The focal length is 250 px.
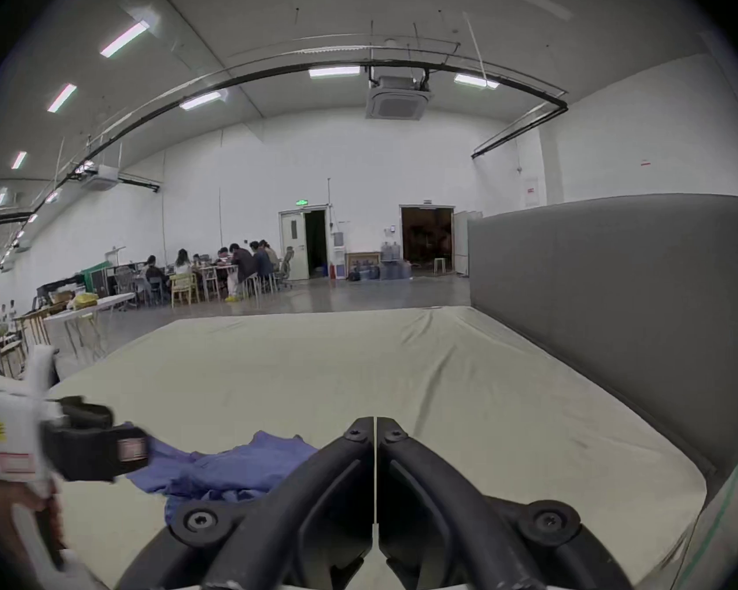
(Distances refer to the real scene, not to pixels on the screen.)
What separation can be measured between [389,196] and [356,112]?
9.523 ft

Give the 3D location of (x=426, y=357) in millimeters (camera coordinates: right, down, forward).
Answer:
(187, 206, 790)

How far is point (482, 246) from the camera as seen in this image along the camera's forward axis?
1.21 m

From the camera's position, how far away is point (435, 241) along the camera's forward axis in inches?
300.83

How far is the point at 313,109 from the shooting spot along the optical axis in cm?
618.9

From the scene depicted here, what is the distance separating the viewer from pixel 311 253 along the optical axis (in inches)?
292.45

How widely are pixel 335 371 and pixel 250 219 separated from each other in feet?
24.18

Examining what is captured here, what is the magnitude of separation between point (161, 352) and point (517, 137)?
9943mm

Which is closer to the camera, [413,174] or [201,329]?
[201,329]

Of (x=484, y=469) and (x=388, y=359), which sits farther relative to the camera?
(x=388, y=359)

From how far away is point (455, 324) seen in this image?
3.616 feet

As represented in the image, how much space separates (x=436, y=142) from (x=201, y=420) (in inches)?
326.82

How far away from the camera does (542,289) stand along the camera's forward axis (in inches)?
29.47

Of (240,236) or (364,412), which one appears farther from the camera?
(240,236)

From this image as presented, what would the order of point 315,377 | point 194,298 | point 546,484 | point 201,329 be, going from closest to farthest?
1. point 546,484
2. point 315,377
3. point 201,329
4. point 194,298

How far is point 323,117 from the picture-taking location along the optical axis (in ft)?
20.59

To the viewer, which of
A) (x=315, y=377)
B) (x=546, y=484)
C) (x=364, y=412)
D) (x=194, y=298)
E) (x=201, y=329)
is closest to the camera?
(x=546, y=484)

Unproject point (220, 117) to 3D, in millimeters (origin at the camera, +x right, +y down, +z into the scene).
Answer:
(-4434, -5394, 5423)

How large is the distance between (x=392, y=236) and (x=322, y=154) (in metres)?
3.24

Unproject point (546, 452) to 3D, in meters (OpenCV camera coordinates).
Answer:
(0.331, 0.288, 0.326)

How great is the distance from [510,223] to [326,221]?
6.52 metres

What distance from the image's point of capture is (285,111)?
6035 millimetres

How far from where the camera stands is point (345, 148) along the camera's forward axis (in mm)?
6536
